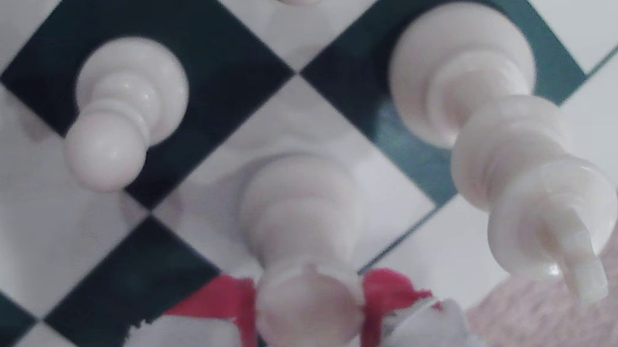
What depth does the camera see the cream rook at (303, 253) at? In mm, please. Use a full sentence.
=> The camera sees the cream rook at (303, 253) at a depth of 113 mm.
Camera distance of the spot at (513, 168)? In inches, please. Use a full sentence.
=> In this image, the depth of the spot at (513, 168) is roughly 3.1 in.
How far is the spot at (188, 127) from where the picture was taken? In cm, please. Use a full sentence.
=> Measured from the camera, the spot at (188, 127) is 12.4 cm away.
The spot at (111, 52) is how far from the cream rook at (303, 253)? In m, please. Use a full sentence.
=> Measured point to point, the cream rook at (303, 253) and the spot at (111, 52) are 0.044 m apart.
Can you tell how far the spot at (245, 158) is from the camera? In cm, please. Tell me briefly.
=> The spot at (245, 158) sits 12.7 cm from the camera.
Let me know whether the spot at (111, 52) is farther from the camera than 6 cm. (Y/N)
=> Y
